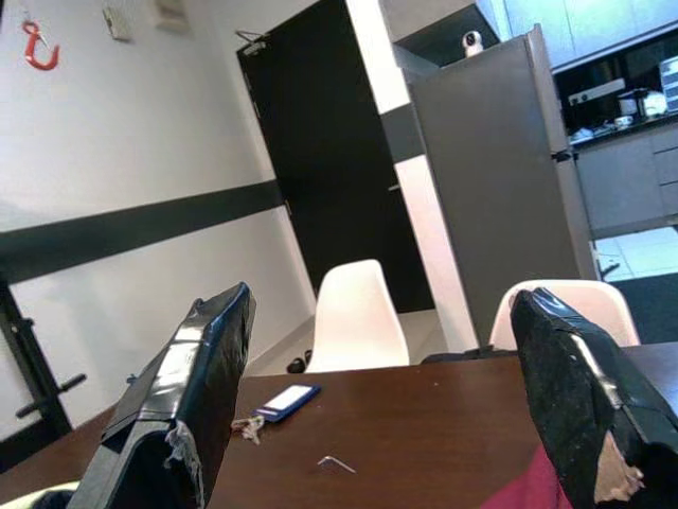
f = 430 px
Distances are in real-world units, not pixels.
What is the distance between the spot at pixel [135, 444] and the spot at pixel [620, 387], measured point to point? 7.5 centimetres
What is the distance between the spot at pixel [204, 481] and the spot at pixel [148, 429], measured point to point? 1.7 centimetres
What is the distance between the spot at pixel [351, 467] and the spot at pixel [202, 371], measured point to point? 46.4 centimetres
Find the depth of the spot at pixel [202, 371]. 7.3 centimetres
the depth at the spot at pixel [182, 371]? 7.3 centimetres
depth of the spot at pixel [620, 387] 6.8 centimetres
